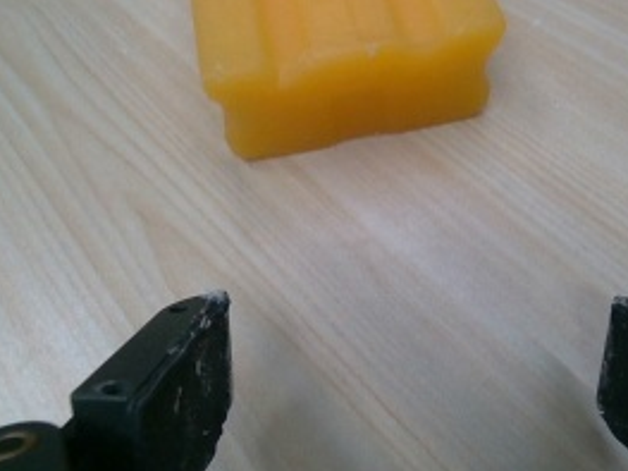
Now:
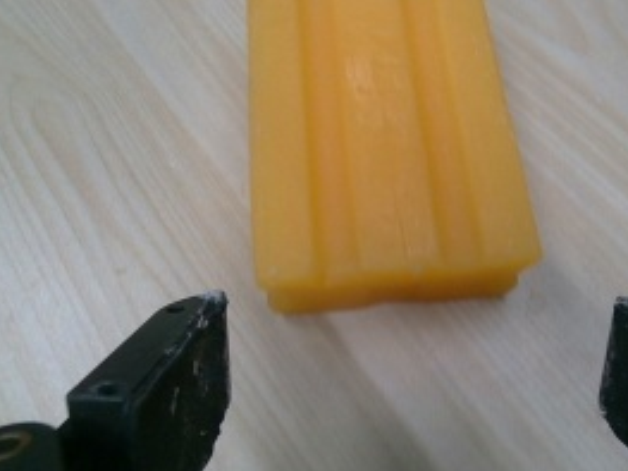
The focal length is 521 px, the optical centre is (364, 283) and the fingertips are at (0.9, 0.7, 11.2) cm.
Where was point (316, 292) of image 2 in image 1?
[271, 101]
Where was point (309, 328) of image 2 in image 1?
[275, 171]
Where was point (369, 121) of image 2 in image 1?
out of view
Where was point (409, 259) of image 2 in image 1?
[361, 33]
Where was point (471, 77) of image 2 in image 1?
out of view
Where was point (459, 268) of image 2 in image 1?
[419, 48]
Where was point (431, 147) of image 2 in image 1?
out of view
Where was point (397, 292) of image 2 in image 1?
[362, 108]
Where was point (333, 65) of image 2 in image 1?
out of view
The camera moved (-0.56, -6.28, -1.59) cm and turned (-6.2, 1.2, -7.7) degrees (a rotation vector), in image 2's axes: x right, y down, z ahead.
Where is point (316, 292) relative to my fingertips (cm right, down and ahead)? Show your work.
In image 1: (271, 101)
Lens distortion: small
With the camera's turn undone = (271, 101) rotated by (6.2, -1.2, 7.7) degrees = (286, 22)
Parallax in y = 22 - 292 = -270 px
Pixels from centre = 22 - 283 = -261 px
Depth = (focal length × move down - pixels from centre × move ahead) / parallax = (521 × (-6.28) - (-261) × (-1.59)) / (-270) = (-3271.88 - 414.99) / (-270) = -3686.87 / (-270) = 13.7 cm
Right of the camera = (x - centre x) × depth / focal length = (316 - 364) × 13.7 / 521 = -1.3 cm
Down from the camera = (y - centre y) × depth / focal length = (292 - 283) × 13.7 / 521 = 0.2 cm
Offset = (right, down, depth) - fingertips = (-1.3, 0.2, 13.7) - (0.9, 0.7, 11.2) = (-2.2, -0.5, 2.5) cm
Between the fingers? no
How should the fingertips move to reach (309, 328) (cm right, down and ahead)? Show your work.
In image 1: (275, 171)
Lens distortion: small
With the camera's turn undone = (275, 171) rotated by (6.2, -1.2, 7.7) degrees = (281, 98)
Parallax in y = 98 - 328 = -230 px
Pixels from centre = 98 - 283 = -185 px
Depth = (focal length × move down - pixels from centre × move ahead) / parallax = (521 × (-6.28) - (-185) × (-1.59)) / (-230) = (-3271.88 - 294.15) / (-230) = -3566.03 / (-230) = 15.5 cm
Right of the camera = (x - centre x) × depth / focal length = (309 - 364) × 15.5 / 521 = -1.6 cm
Down from the camera = (y - centre y) × depth / focal length = (328 - 283) × 15.5 / 521 = 1.3 cm
Offset = (right, down, depth) - fingertips = (-1.6, 1.3, 15.5) - (0.9, 0.7, 11.2) = (-2.5, 0.6, 4.3) cm
Between the fingers? no
